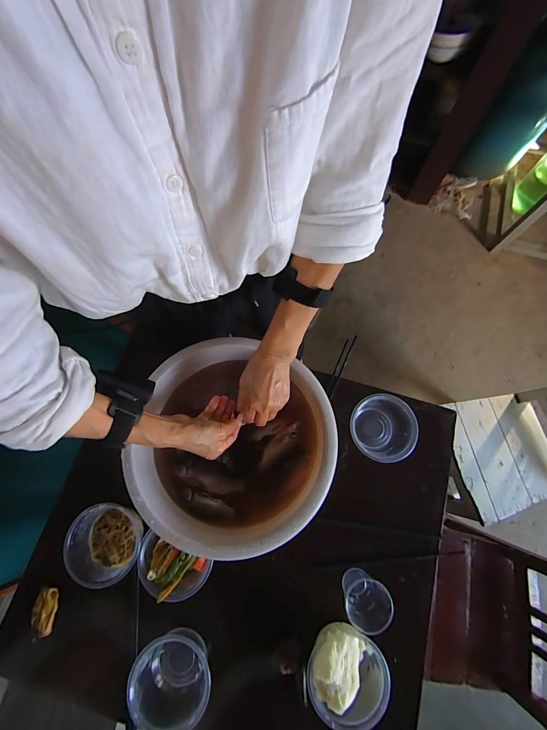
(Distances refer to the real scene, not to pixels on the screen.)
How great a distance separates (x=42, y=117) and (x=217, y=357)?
0.373 meters

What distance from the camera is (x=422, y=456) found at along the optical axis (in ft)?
1.765

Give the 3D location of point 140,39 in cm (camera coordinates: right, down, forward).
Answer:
(-6.4, -15.8, 13.8)

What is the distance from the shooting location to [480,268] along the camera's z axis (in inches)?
54.99

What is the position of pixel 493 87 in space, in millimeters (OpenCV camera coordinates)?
(723, -909, 934)

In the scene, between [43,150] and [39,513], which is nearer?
[43,150]

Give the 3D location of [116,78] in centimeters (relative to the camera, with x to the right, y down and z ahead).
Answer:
(-7.9, -14.5, 14.4)

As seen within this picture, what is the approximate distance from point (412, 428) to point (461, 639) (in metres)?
0.637

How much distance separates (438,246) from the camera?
142.5cm

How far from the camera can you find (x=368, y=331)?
1306 millimetres

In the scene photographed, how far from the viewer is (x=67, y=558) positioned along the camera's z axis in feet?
1.429

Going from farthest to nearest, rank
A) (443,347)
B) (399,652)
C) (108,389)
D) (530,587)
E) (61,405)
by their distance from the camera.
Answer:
1. (443,347)
2. (530,587)
3. (399,652)
4. (108,389)
5. (61,405)

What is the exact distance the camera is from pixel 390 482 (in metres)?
0.541

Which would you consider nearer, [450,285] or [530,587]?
[530,587]

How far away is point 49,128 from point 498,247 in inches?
69.67

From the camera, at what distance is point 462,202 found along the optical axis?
145.3 centimetres

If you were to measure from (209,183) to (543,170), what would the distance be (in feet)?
6.292

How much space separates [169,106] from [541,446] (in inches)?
45.70

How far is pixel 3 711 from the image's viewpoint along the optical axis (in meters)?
0.922

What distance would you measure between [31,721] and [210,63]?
5.570 feet

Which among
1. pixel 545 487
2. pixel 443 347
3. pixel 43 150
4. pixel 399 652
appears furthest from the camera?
pixel 443 347

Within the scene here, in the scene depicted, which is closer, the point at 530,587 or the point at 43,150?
the point at 43,150

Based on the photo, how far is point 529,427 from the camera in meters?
0.869
